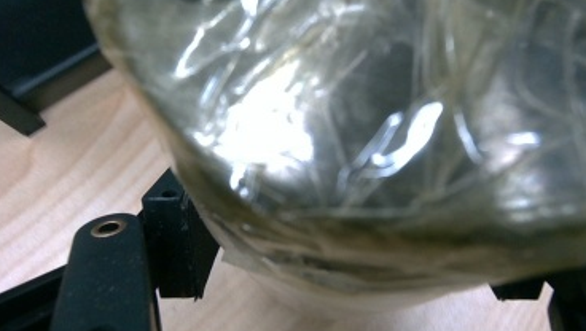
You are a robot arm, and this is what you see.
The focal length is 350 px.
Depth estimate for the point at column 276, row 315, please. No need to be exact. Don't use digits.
fourteen centimetres
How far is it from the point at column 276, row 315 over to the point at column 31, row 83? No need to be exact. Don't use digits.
fifteen centimetres
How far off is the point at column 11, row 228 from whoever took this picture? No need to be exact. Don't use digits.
fifteen centimetres
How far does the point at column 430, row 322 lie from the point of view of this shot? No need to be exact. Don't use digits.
thirteen centimetres
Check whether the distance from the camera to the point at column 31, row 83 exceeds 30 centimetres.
no
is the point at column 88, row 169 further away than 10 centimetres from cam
yes
